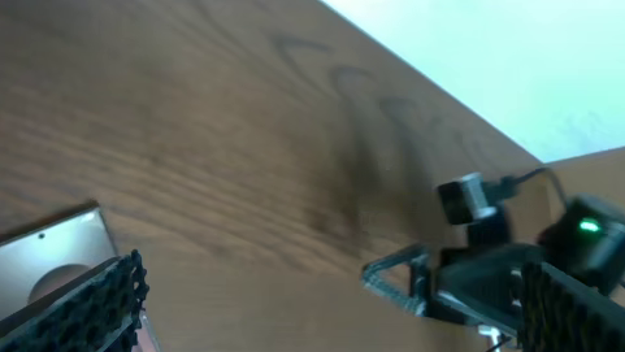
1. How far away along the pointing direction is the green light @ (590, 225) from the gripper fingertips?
Moving straight along its axis, the tool tip reaches the level of the green light @ (590, 225) after 8.5 inches.
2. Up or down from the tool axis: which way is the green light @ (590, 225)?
For pointing at the green light @ (590, 225), the required vertical shift in the end effector's frame is down.
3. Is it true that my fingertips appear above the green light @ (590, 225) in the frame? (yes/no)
No.
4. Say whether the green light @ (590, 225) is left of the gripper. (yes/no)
No
